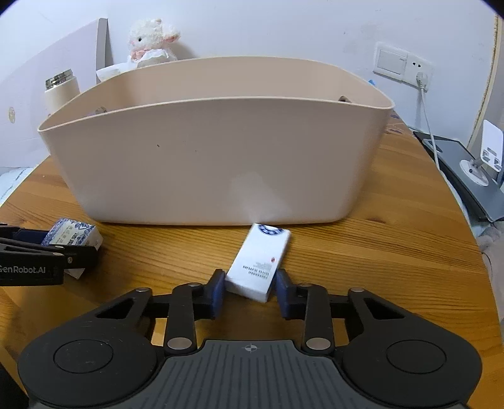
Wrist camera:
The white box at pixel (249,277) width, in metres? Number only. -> 0.027
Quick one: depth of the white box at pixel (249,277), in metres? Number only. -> 0.144
